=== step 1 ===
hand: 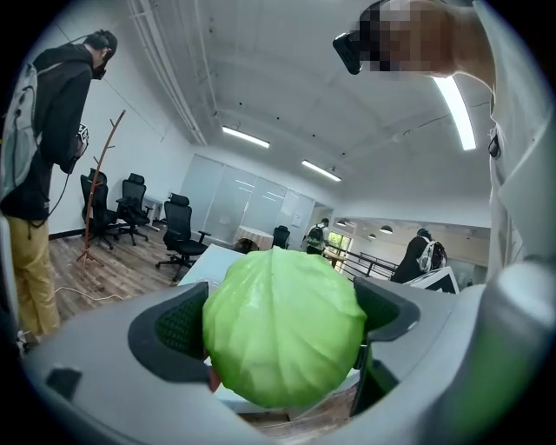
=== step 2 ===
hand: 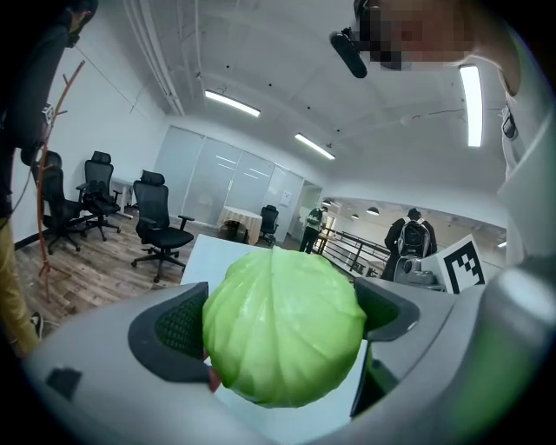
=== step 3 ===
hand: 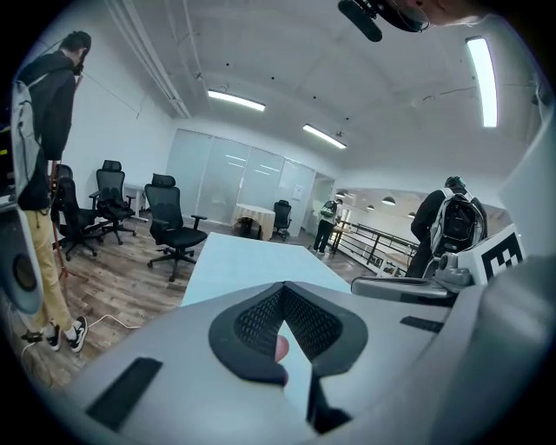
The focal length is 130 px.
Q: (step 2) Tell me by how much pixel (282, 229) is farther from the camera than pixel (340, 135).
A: 1.34 m
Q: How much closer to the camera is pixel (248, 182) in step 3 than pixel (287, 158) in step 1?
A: 0.66 m
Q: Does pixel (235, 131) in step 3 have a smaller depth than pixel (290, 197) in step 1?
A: yes
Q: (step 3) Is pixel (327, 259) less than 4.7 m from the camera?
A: yes
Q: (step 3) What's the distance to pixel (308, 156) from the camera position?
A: 3.88 m
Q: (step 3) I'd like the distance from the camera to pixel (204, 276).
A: 0.44 m
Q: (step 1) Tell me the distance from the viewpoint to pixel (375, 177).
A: 3.29 m
